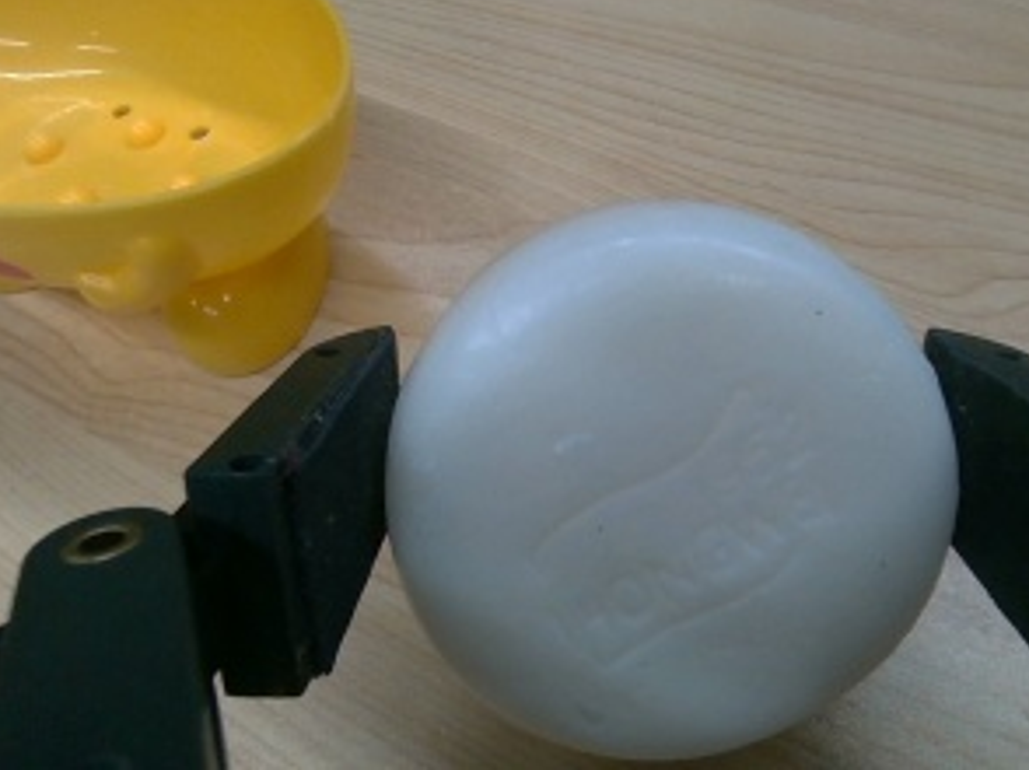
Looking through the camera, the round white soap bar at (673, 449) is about 3.0 in away.
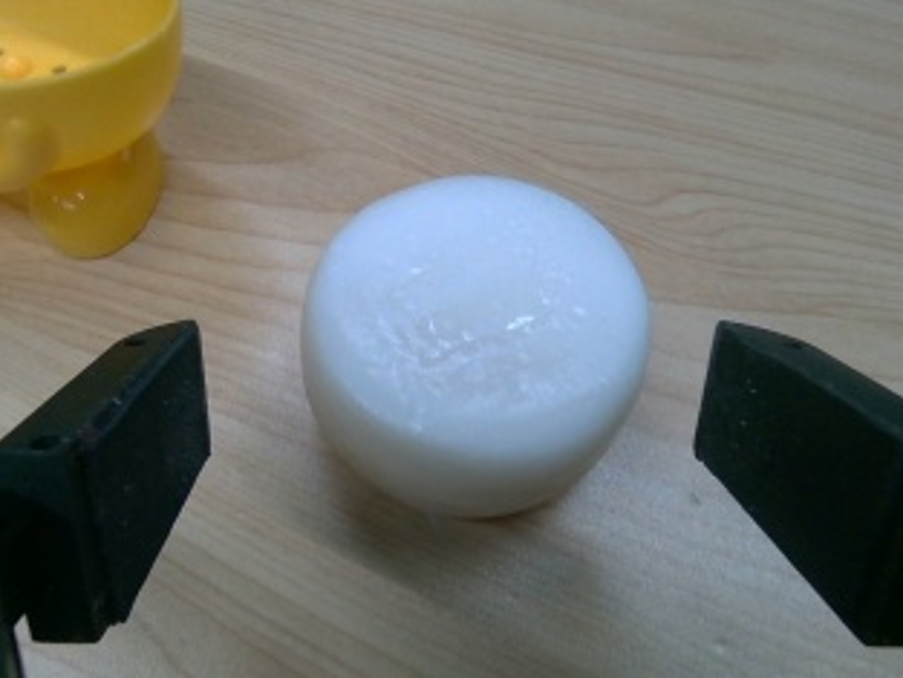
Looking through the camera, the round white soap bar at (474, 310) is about 4.4 in away.
